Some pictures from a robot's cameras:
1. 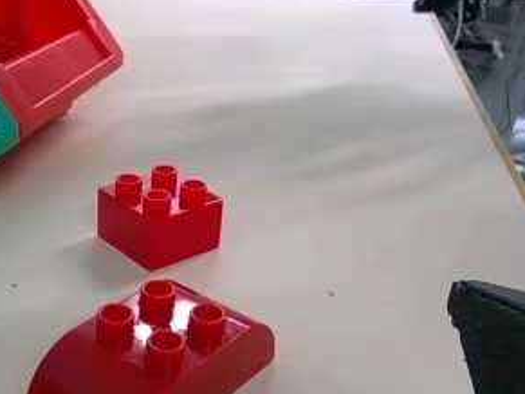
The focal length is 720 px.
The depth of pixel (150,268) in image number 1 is 239 mm.
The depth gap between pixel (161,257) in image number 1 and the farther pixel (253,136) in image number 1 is 125 mm.
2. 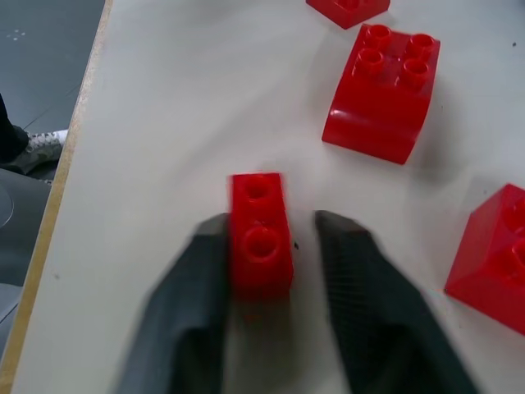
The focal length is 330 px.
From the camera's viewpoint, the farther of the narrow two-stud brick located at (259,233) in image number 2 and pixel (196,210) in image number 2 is pixel (196,210) in image number 2.
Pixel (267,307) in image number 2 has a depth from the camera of 94 mm.
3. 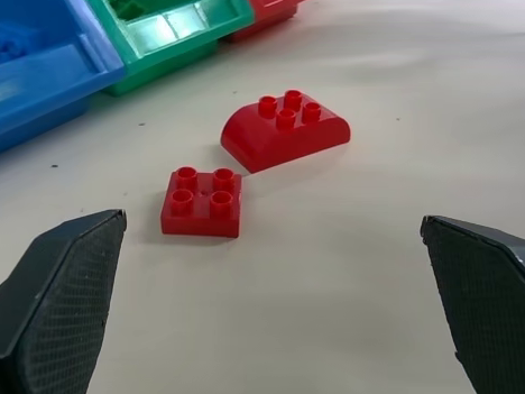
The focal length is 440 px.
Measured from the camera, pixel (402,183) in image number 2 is 116 mm away.
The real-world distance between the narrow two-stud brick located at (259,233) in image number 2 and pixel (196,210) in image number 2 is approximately 37 mm.
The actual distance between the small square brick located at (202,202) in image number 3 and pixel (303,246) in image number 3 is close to 45 mm.
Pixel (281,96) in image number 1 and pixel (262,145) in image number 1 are 83 mm apart.
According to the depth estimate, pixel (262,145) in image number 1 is 353 mm from the camera.
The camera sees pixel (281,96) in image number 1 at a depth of 427 mm.
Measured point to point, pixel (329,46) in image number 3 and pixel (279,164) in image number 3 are 175 mm apart.
